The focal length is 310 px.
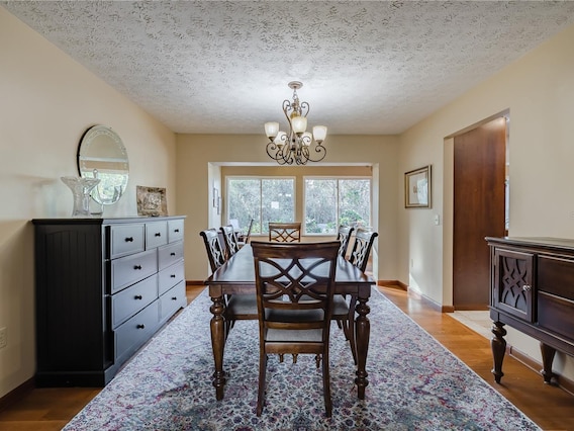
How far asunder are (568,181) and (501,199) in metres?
1.81

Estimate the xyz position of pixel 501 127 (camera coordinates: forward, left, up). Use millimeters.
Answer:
(3638, -2527, 1030)

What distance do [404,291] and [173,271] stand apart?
10.7 feet

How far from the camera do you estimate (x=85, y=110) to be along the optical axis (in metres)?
2.61

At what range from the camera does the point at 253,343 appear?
268 centimetres

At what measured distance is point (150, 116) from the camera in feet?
12.7

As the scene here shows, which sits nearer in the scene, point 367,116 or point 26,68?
point 26,68

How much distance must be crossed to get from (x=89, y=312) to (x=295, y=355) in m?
1.41

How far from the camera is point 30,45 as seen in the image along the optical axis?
201cm

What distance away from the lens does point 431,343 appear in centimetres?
271

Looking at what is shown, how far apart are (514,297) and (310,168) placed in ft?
16.5

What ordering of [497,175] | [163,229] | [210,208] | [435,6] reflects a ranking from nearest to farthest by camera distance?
[435,6] → [163,229] → [497,175] → [210,208]

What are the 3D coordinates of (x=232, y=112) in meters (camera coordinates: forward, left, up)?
(3.74, 0.67, 1.26)

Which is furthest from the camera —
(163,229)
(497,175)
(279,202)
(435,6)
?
(279,202)

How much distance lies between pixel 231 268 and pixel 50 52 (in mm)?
2040

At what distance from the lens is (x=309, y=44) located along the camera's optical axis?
2.18 meters

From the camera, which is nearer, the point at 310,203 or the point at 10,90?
the point at 10,90

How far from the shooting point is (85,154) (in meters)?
2.58

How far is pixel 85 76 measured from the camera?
8.49 feet

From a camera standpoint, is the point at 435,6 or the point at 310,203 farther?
the point at 310,203

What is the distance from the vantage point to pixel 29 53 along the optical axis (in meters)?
2.00

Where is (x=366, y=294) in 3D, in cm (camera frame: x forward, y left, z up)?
(184, -48, -48)

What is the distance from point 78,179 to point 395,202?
423 centimetres
